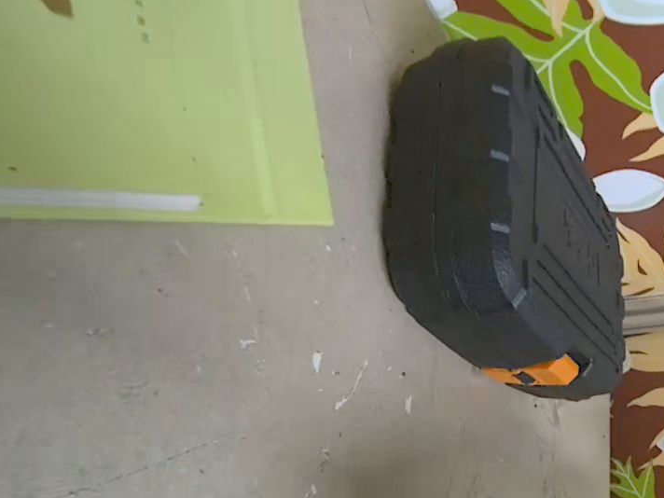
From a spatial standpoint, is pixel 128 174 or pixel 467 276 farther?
pixel 467 276

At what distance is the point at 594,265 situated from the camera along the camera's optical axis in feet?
1.263

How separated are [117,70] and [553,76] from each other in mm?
357

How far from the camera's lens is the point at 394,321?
31.1 cm

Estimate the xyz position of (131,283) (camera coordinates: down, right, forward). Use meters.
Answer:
(0.011, -0.055, 0.206)

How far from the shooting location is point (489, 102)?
0.295 m

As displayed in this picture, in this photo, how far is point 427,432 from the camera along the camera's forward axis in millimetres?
320

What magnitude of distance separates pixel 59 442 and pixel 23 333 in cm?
2.7

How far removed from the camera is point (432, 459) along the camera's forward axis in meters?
0.317

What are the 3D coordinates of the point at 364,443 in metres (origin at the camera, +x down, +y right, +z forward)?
(0.081, 0.015, 0.276)

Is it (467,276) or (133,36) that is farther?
(467,276)

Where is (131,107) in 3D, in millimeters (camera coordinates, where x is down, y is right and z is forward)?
(-34, -50, 198)

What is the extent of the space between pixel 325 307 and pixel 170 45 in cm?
10.5

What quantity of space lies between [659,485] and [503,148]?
52.4cm

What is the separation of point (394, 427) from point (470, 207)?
0.342ft

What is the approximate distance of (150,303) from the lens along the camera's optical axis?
21.0 cm

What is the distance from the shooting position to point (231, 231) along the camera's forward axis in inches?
9.49

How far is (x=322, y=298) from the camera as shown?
271mm

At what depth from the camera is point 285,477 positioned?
236mm

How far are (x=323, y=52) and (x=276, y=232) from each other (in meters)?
0.089
